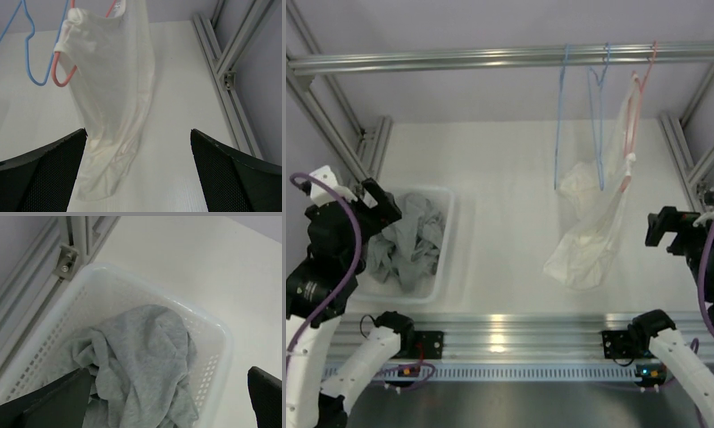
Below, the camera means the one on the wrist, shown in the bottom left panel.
1. Give the 3D distance separating the point at (244, 284) and the garment @ (141, 373).
My estimate is 402 mm.
2. which of the garment @ (141, 373) and the point at (152, 234) does the camera see from farther away
The point at (152, 234) is further away.
3. Depth comparison between the point at (91, 337) and the point at (80, 267): which is farther?
The more distant is the point at (80, 267).
4. How far apart, point to point, are the point at (156, 241) and the point at (183, 305)?
My estimate is 241 mm.
5. please estimate depth for the point at (183, 305)
Close to 434 mm.
6. What's the camera depth reading for the point at (156, 241)?
Roughly 616 mm.
